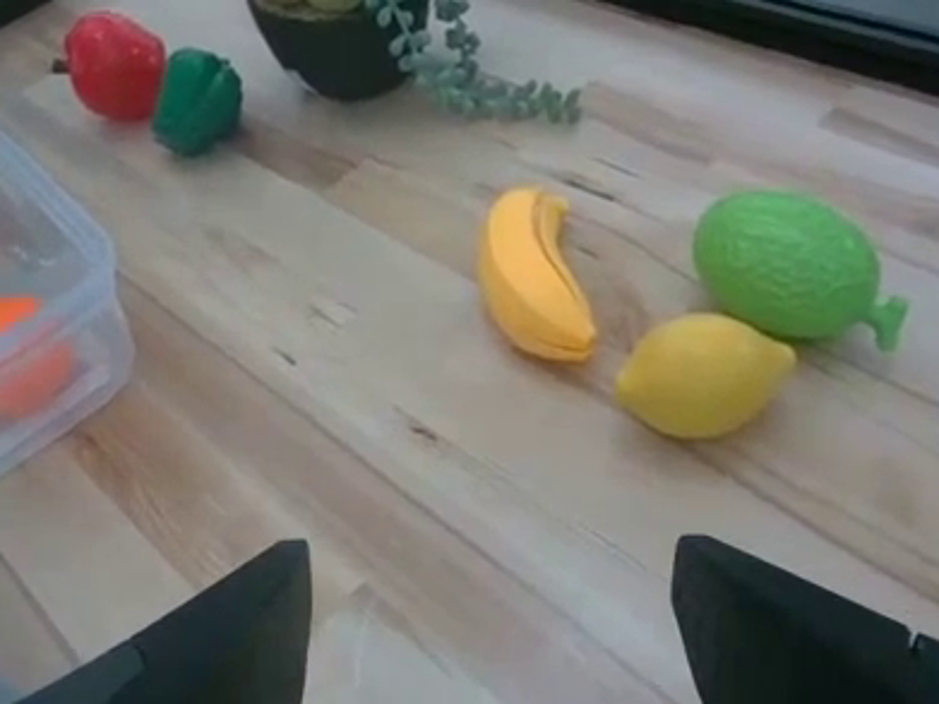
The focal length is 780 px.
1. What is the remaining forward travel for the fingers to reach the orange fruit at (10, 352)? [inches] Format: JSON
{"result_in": 6.7}
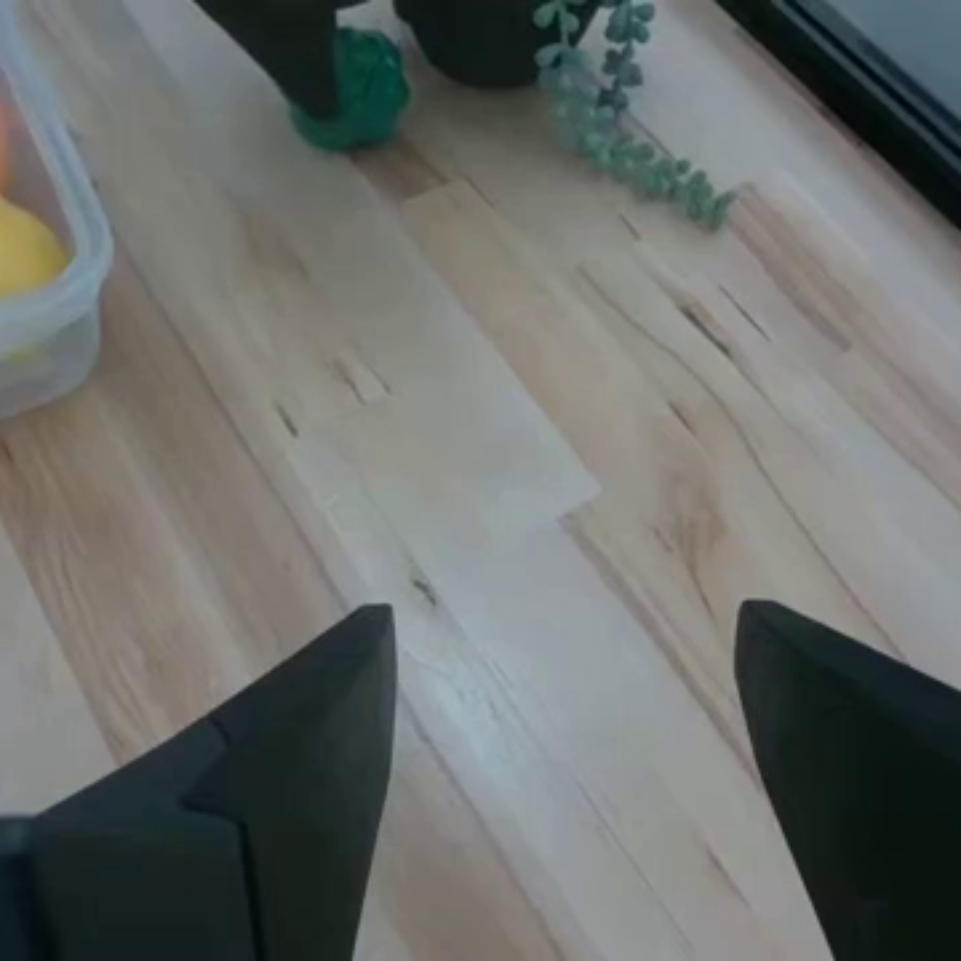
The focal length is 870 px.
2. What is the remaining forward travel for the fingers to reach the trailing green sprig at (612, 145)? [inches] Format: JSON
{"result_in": 11.9}
